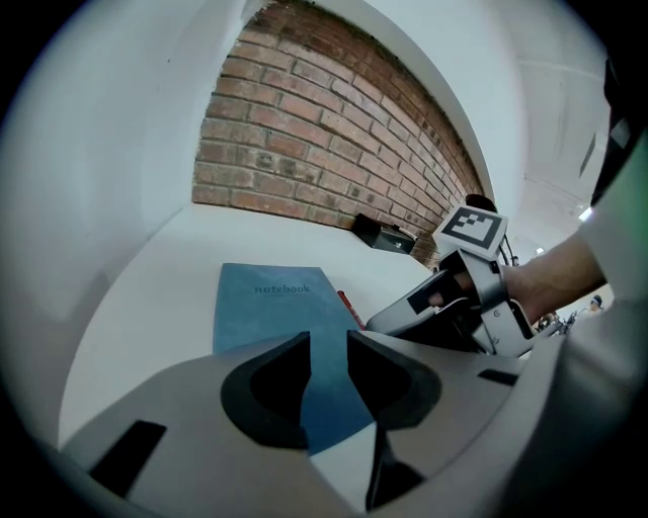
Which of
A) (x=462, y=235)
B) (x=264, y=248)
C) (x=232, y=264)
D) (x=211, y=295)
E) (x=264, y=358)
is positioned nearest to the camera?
(x=264, y=358)

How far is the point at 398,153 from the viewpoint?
0.506 metres

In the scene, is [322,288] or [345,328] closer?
[345,328]

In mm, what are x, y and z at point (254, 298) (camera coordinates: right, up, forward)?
(-79, -47, 155)

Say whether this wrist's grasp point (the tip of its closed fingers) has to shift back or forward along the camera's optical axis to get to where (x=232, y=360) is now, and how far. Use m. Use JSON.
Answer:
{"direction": "back", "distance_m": 0.056}

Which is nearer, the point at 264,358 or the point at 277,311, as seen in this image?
the point at 264,358

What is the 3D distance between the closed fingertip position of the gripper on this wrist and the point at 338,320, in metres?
0.064

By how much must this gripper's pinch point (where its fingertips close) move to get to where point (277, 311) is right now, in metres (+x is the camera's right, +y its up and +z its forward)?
(-0.060, -0.004, 0.042)

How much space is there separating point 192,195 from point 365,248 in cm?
52.8

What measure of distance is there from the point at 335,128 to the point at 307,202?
248 mm

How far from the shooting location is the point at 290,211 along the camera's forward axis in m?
0.471

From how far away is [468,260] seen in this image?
0.099 metres

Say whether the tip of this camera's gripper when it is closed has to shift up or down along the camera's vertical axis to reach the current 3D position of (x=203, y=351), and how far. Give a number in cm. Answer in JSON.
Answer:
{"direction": "down", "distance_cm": 2.8}

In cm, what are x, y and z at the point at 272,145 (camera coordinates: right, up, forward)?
(-14.7, 30.1, 34.9)

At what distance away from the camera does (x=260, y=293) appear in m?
0.164

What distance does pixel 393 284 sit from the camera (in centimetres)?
32.6

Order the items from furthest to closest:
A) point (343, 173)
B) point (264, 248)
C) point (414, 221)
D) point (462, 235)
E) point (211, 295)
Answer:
1. point (414, 221)
2. point (343, 173)
3. point (264, 248)
4. point (211, 295)
5. point (462, 235)

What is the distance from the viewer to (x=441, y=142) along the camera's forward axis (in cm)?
55.0

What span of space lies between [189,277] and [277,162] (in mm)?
369

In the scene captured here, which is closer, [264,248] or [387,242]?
[264,248]

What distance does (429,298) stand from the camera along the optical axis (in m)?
0.120

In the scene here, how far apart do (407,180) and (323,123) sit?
436 millimetres

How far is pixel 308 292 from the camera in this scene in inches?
7.64

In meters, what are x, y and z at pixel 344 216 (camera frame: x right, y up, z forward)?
(0.066, 0.152, 0.563)

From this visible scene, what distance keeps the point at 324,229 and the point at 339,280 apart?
0.901 feet

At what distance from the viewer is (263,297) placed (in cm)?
16.0

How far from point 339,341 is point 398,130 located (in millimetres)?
693
